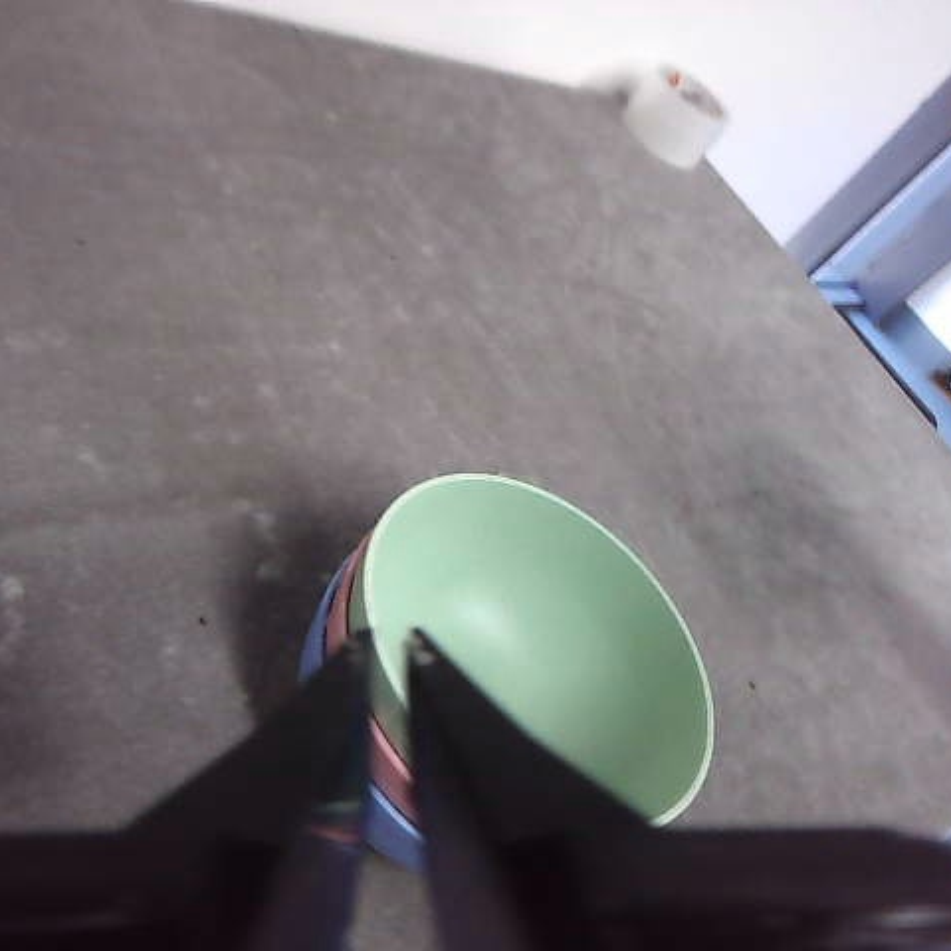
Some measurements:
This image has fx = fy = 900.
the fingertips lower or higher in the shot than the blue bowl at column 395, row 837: higher
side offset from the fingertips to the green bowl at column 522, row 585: right by 6 cm
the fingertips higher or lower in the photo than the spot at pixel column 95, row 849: higher
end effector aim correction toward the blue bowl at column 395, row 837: right by 0 cm, down by 16 cm
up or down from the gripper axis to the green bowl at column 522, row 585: down
